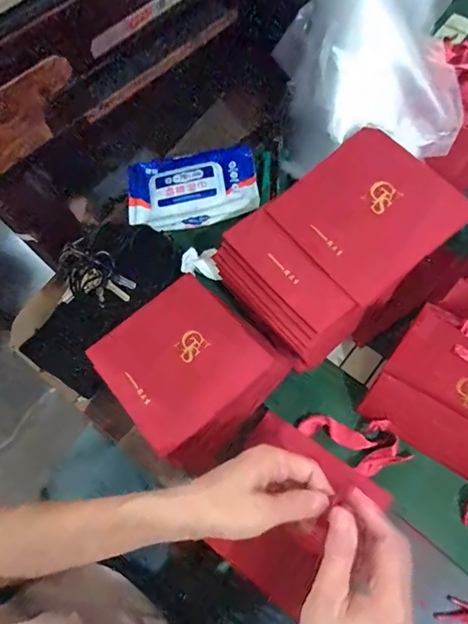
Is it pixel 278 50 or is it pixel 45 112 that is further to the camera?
pixel 278 50

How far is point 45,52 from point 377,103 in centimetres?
30.7

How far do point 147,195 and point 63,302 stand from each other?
0.577 feet

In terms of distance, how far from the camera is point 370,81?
1.356 feet

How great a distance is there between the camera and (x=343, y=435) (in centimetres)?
42.2

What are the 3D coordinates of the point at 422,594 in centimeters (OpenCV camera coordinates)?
(21.1, 31.6, 46.9)

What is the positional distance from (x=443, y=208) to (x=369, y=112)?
130mm

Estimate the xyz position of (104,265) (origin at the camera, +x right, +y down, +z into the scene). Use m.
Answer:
(-0.146, -0.053, 0.471)

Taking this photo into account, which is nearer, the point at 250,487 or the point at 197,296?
the point at 250,487

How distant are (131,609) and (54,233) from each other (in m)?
0.41

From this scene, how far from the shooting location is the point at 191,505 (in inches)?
12.18

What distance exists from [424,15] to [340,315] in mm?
396

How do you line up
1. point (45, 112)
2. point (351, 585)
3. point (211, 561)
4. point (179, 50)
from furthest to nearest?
1. point (211, 561)
2. point (179, 50)
3. point (45, 112)
4. point (351, 585)

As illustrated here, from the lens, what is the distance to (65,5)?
0.33 m

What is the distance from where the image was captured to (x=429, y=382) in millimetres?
376

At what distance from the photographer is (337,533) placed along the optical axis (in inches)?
11.98

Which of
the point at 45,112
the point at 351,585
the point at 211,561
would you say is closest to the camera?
the point at 351,585

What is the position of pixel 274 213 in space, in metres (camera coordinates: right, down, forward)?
(0.039, -0.097, 0.411)

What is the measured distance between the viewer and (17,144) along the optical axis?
0.38 meters

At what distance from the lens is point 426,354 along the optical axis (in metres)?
0.37

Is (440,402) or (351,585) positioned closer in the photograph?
(351,585)

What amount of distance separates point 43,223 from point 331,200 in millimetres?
321

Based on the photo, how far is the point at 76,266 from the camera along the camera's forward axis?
0.48 metres
